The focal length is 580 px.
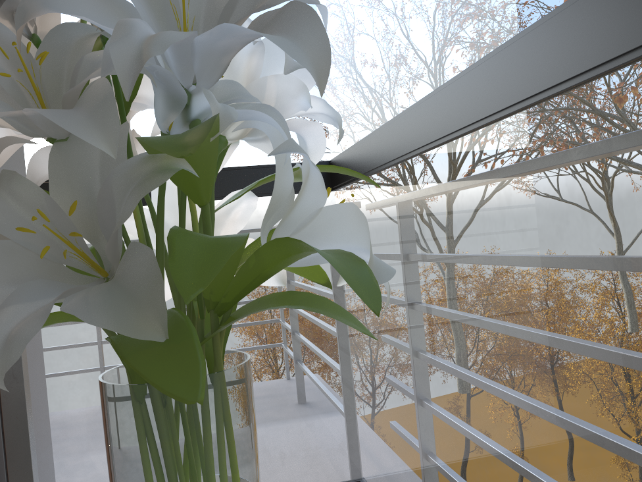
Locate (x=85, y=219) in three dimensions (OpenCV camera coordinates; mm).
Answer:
(-190, -17, 472)

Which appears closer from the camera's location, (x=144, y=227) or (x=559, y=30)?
(x=144, y=227)

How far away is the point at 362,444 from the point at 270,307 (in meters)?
5.26

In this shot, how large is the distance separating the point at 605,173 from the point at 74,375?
2856cm

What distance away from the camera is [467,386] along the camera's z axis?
19.8 m

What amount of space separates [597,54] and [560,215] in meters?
2.18

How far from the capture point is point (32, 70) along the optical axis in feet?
1.50

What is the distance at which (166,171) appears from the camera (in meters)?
0.41

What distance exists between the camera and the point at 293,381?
301 inches

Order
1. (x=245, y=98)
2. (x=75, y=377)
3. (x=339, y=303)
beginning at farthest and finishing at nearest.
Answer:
(x=339, y=303) → (x=75, y=377) → (x=245, y=98)

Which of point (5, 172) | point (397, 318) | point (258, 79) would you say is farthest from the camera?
point (397, 318)

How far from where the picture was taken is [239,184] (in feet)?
5.64

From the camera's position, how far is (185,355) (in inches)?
15.0

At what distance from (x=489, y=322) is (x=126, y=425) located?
4.45 m

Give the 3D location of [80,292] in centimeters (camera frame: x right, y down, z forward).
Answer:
(-17, 4, 42)

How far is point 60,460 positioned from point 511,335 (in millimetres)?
4499

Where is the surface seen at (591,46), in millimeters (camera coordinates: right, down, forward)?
(281, -202, 605)

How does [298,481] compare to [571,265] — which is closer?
[571,265]

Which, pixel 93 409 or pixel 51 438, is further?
pixel 93 409

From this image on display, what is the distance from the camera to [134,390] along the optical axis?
49 centimetres

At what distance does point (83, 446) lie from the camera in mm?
6065

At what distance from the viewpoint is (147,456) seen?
0.49 meters

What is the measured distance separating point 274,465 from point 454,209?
4493 mm
